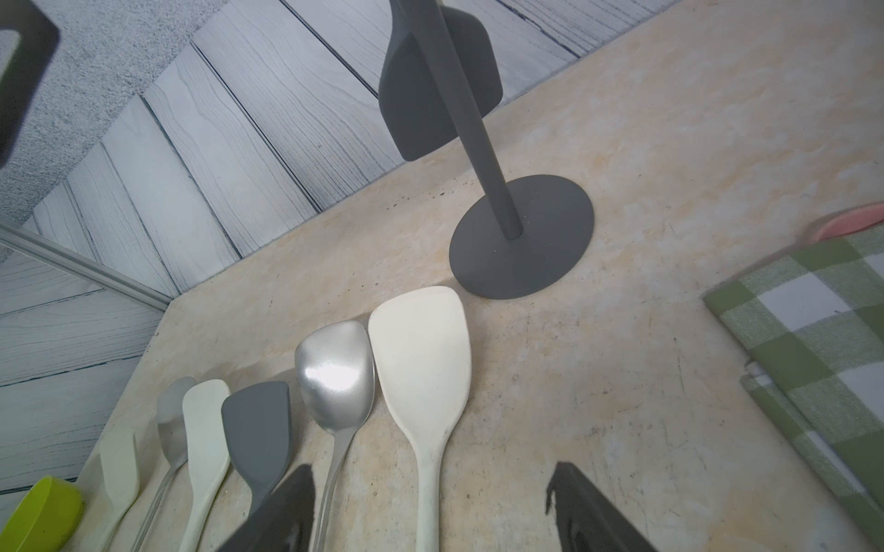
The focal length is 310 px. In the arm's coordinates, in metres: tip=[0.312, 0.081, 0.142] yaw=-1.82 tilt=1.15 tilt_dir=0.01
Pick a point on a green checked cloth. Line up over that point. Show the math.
Green checked cloth: at (802, 311)
Where the gripper would land: (542, 501)
Offset right in the image ≈ 0.151 m
Offset up in the image ≈ 0.073 m
Image right, in the arm's axes = (cos(yaw), sin(yaw)) = (cos(-1.82), sin(-1.82)) = (-0.247, -0.969)
Image up, in the arm's axes = (-sin(yaw), cos(yaw)) = (0.969, -0.247)
Move = offset right × image right + offset up × image up = 0.151 × (-0.247, -0.969) + 0.073 × (0.969, -0.247) = (0.033, -0.164) m
Target = tip + move = (0.312, 0.081) + (0.033, -0.164) = (0.345, -0.083) m
Distance to move = √(0.033² + (-0.164)²) = 0.167 m
Lined up before the move (within 0.02 m)? 0.167 ≥ 0.02, so no
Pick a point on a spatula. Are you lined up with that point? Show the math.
Spatula: at (204, 399)
Where the gripper would land: (542, 501)
Offset right in the image ≈ -0.346 m
Offset up in the image ≈ 0.095 m
Image right, in the arm's axes = (cos(yaw), sin(yaw)) = (cos(-1.82), sin(-1.82)) = (-0.247, -0.969)
Image up, in the arm's axes = (-sin(yaw), cos(yaw)) = (0.969, -0.247)
Move = offset right × image right + offset up × image up = -0.346 × (-0.247, -0.969) + 0.095 × (0.969, -0.247) = (0.178, 0.312) m
Target = tip + move = (0.312, 0.081) + (0.178, 0.312) = (0.490, 0.393) m
Distance to move = √(0.178² + 0.312²) = 0.359 m
Lined up (within 0.02 m)? 0.359 ≥ 0.02, so no
